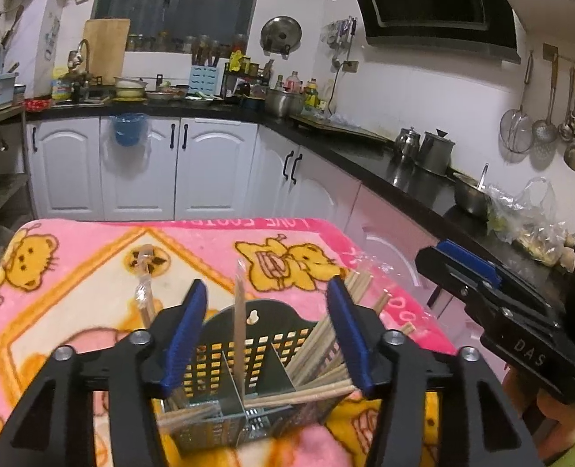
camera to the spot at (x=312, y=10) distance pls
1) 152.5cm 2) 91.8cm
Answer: 1
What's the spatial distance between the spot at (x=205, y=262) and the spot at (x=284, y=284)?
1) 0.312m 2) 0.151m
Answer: 2
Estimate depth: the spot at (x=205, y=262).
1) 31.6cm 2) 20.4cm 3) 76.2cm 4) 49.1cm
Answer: 4
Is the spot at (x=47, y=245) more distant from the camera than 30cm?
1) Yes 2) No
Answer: 1
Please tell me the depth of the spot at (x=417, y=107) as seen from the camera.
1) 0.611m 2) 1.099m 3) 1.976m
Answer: 2
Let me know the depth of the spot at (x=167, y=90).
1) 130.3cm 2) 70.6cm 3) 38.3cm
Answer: 1
